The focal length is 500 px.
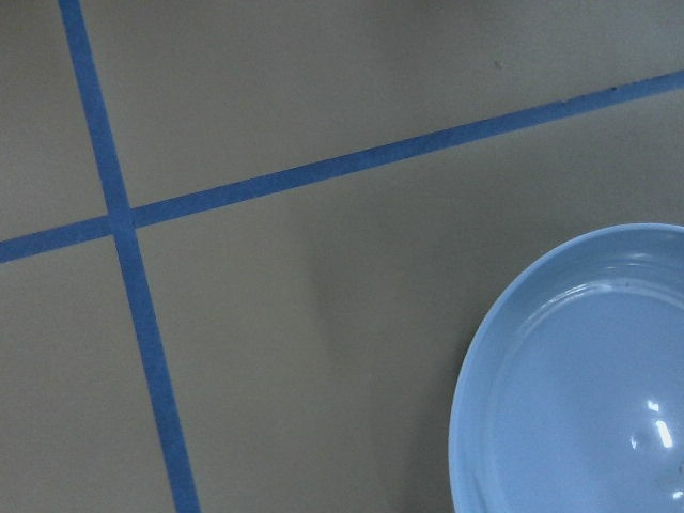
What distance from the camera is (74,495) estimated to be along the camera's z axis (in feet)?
0.690

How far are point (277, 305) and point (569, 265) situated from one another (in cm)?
13.4

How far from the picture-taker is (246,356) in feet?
0.746

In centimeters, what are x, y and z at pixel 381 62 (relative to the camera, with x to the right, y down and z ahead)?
(2.0, -10.2, 25.8)

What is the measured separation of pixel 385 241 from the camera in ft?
0.797

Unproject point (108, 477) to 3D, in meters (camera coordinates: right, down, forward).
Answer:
(-0.101, 0.094, 0.213)

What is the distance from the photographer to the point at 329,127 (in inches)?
9.80

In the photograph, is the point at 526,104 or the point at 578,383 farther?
the point at 526,104

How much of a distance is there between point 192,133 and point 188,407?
129 millimetres

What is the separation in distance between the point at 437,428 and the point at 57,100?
237 millimetres

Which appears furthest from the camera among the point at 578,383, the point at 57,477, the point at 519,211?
the point at 519,211

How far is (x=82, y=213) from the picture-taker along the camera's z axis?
230 mm

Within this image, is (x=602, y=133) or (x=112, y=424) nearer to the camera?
(x=112, y=424)

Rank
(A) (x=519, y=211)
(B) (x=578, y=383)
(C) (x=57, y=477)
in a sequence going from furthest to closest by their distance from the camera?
(A) (x=519, y=211) → (B) (x=578, y=383) → (C) (x=57, y=477)

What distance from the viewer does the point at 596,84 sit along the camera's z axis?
0.270 m

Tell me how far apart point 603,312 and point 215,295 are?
18.3 cm

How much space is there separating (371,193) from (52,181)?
0.150 metres

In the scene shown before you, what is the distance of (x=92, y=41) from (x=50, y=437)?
0.611 feet

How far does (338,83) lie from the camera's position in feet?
0.831

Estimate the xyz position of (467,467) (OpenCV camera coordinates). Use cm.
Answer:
(5.3, 8.8, 21.0)

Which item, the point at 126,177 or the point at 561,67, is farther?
the point at 561,67

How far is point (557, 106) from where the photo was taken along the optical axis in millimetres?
265

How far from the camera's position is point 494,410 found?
22.5 cm
